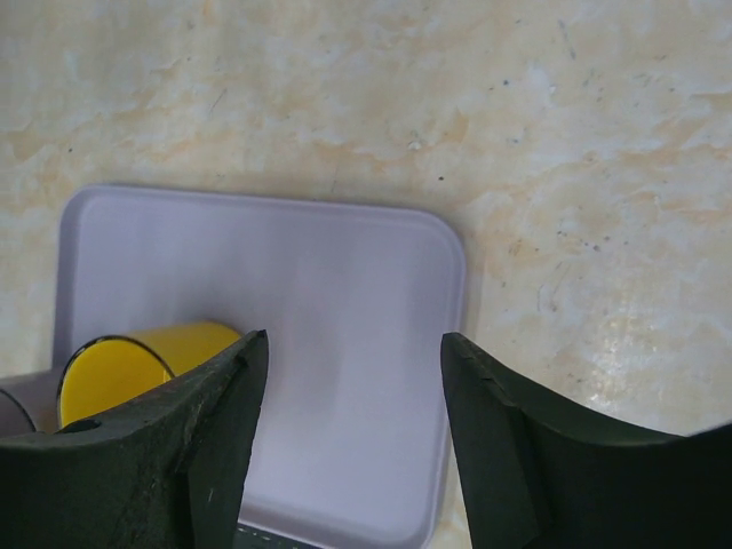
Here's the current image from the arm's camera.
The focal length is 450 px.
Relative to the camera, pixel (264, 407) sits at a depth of 0.309m.
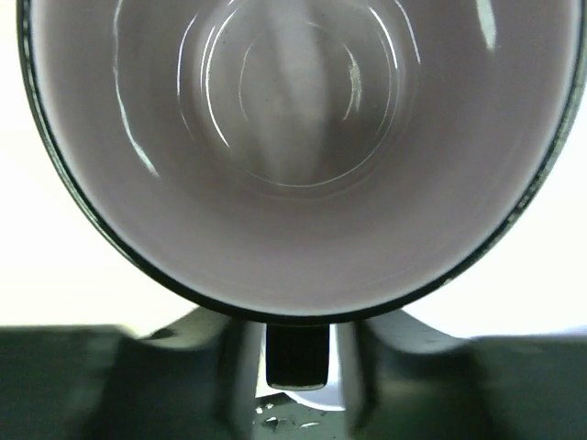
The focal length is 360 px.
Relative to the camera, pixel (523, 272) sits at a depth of 0.165m.
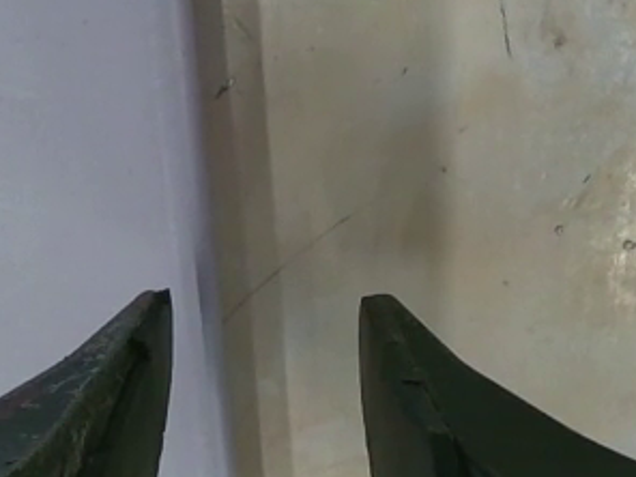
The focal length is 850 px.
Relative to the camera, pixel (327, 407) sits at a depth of 0.170m.
